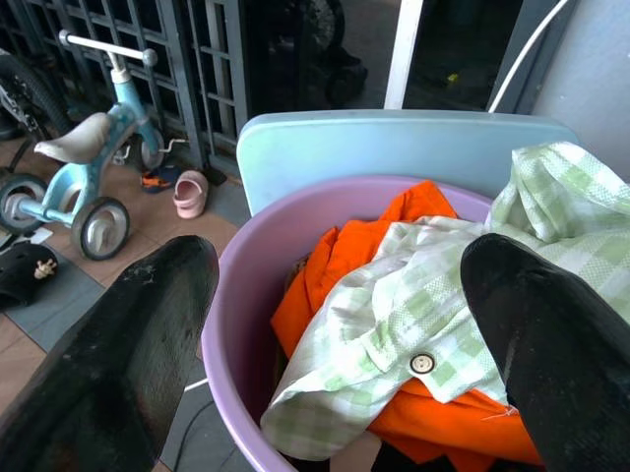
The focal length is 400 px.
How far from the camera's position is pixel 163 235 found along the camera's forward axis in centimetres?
114.1

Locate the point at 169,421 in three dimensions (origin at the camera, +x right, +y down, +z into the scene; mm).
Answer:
(-28, 35, 75)

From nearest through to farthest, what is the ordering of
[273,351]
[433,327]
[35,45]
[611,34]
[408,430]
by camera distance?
[433,327] < [408,430] < [273,351] < [611,34] < [35,45]

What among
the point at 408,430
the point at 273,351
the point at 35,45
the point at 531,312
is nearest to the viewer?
the point at 531,312

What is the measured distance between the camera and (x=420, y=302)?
24.5 cm

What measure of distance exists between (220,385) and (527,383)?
210 millimetres

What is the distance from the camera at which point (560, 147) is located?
0.219 m

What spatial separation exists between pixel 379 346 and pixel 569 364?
0.613 ft

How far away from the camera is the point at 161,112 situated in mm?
1302

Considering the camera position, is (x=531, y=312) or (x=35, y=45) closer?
(x=531, y=312)

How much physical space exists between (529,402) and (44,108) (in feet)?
4.547

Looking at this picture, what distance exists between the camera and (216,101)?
1.210m

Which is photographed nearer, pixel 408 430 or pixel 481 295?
pixel 481 295

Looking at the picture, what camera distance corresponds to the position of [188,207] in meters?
1.169

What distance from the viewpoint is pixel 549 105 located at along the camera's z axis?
762 millimetres

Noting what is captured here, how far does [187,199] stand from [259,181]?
841 mm

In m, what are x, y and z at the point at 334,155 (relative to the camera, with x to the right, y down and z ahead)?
(0.015, -0.083, 0.427)

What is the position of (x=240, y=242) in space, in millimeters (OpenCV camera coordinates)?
(-68, 7, 342)

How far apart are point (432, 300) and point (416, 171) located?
0.231 metres

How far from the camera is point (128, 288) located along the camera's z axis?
6.9 cm

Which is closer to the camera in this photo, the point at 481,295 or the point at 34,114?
the point at 481,295

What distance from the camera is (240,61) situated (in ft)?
3.439

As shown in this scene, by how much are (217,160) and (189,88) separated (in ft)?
0.805
